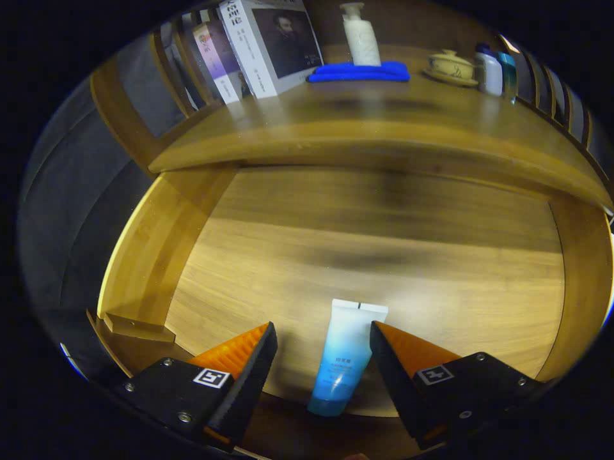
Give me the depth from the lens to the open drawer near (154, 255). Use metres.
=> 0.188 m
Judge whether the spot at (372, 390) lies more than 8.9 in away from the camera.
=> nope
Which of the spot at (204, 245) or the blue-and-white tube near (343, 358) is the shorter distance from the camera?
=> the blue-and-white tube near (343, 358)
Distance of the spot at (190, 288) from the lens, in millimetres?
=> 211 mm
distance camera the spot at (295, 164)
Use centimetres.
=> 28.3 cm
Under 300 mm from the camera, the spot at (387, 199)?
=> yep
